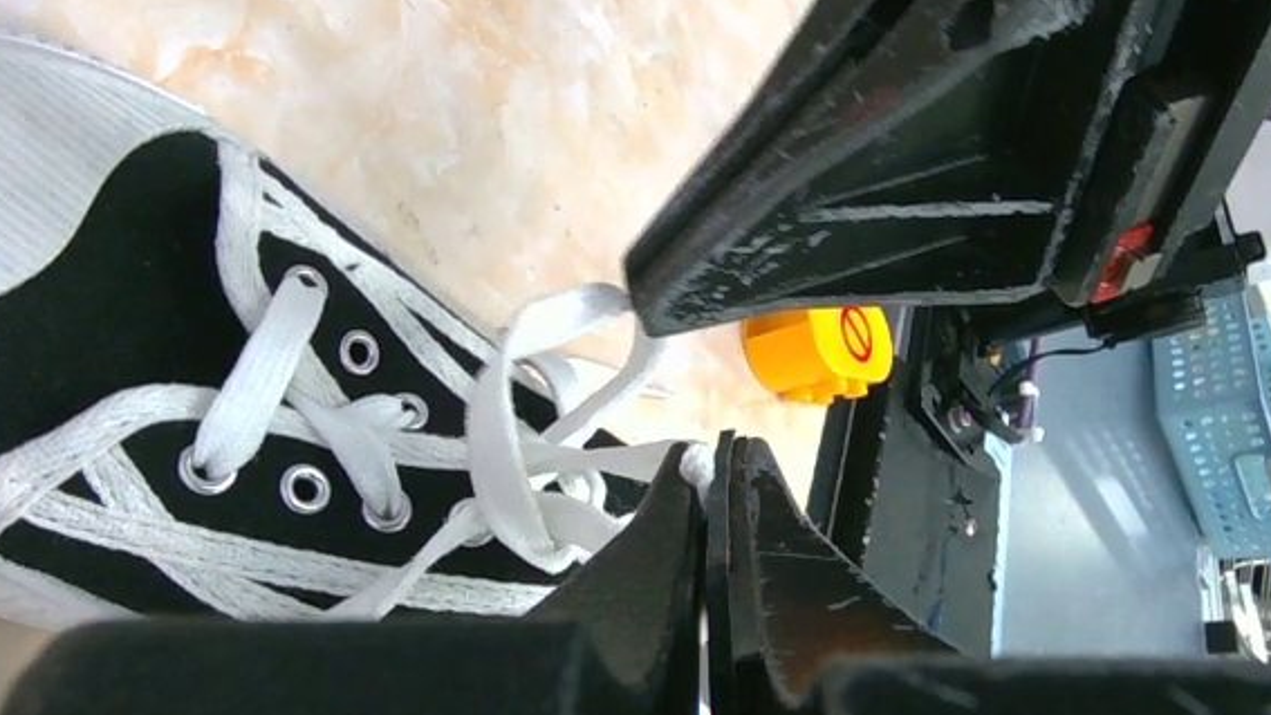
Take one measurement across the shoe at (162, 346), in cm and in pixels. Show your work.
True size: about 8.9 cm
Opposite edges: (40, 625), (250, 149)
Size in pixels = sqrt((250 - 40)^2 + (625 - 149)^2) = 520 px
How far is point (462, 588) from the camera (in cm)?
17.2
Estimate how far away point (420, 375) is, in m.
0.20
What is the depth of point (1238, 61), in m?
0.15
